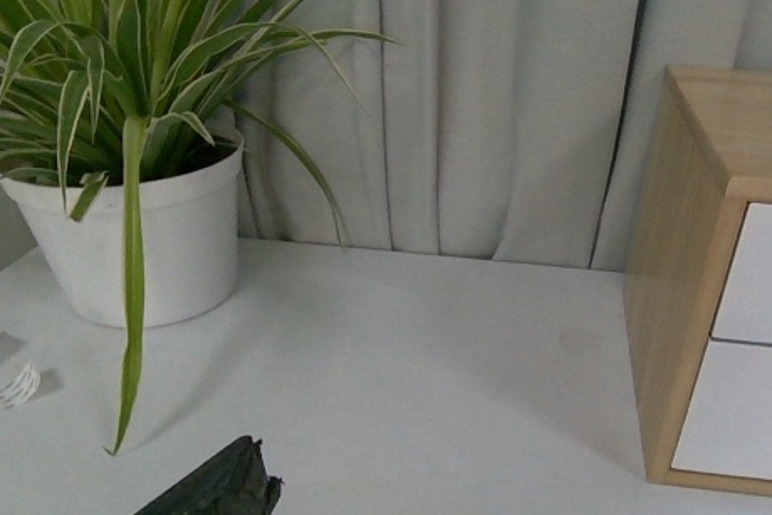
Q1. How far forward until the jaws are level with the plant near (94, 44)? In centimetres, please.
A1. 32.1

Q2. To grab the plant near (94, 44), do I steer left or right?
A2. left

